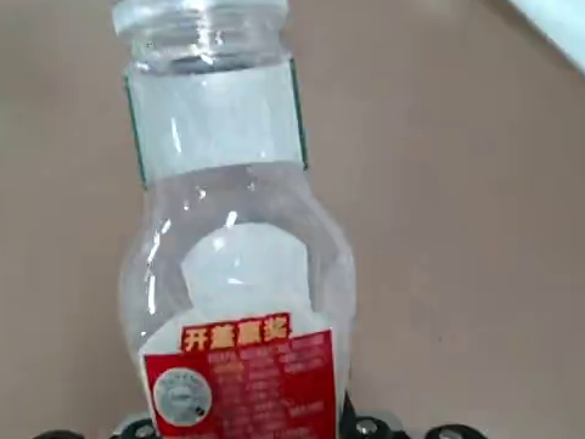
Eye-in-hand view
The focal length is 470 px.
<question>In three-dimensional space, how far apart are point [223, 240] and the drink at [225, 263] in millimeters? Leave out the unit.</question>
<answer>5</answer>
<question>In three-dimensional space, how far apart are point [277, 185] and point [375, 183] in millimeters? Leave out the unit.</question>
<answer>453</answer>
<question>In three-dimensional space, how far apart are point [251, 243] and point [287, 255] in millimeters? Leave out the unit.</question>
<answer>9</answer>
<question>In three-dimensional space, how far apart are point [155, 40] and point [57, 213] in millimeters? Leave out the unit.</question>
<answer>619</answer>
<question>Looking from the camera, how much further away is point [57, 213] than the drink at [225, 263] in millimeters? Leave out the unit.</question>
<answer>545</answer>
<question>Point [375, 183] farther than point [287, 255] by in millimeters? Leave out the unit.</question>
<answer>446</answer>
